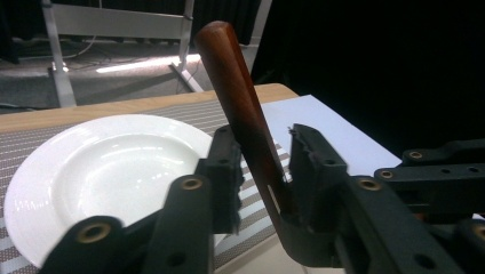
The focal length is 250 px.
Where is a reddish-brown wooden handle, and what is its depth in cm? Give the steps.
Location: (249, 134)
Edge pixels: (209, 24), (282, 211)
Size in pixels = sqrt((282 - 209)^2 + (211 - 24)^2) = 201 px
Physical size ≈ 8.9 cm
Distance from the camera = focal length * physical size / size in pixels = 250 * 8.9 / 201 = 11.1 cm
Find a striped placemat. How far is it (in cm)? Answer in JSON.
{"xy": [203, 114], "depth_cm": 43.4}
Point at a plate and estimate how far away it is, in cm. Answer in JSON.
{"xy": [102, 170], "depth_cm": 27.9}
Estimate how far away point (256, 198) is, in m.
0.32
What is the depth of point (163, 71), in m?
1.80
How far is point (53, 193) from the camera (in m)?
0.23
